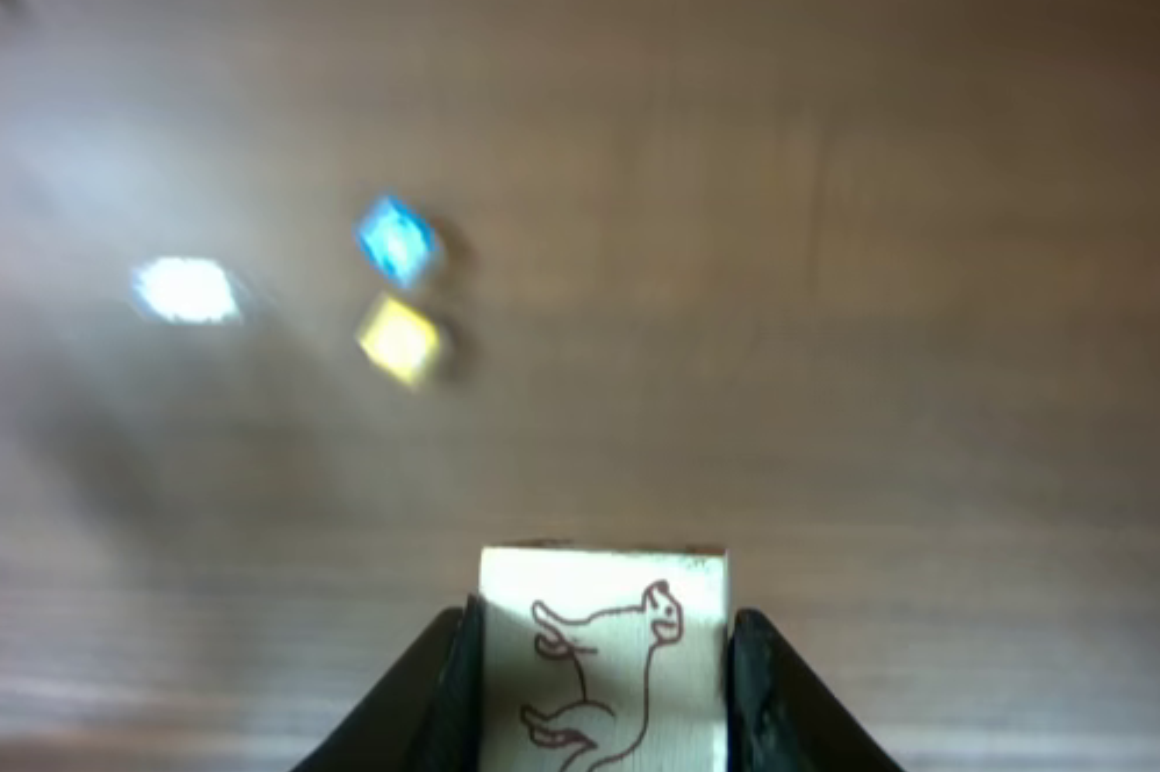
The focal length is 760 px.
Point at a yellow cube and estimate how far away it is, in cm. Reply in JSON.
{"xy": [403, 340], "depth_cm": 39.0}
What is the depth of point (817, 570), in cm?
40.7
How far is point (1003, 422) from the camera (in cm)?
40.7
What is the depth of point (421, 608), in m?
0.41
